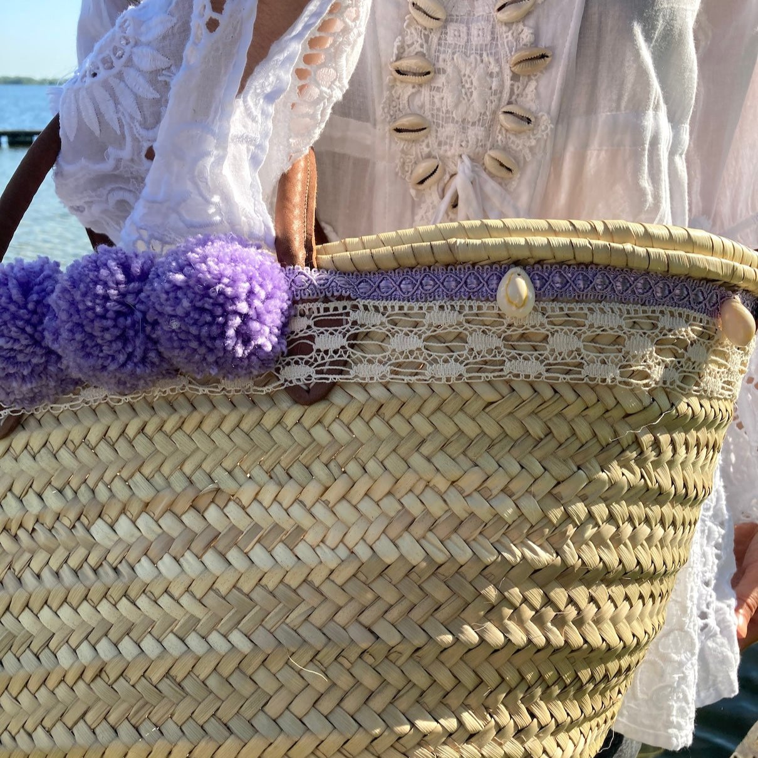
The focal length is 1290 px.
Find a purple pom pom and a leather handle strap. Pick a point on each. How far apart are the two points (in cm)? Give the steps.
Purple pom pom: pixel (219, 307), depth ≈ 57.1 cm
Leather handle strap: pixel (296, 213), depth ≈ 61.2 cm
Offset across the image ≈ 5.7 cm
Depth offset = 61.2 - 57.1 = 4.1 cm
Total distance = sqrt(offset across the image^2 + depth offset^2) = sqrt(5.7^2 + 4.1^2) = 7.0 cm
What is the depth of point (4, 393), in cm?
62.2
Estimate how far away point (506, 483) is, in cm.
60.1
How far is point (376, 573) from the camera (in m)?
0.596
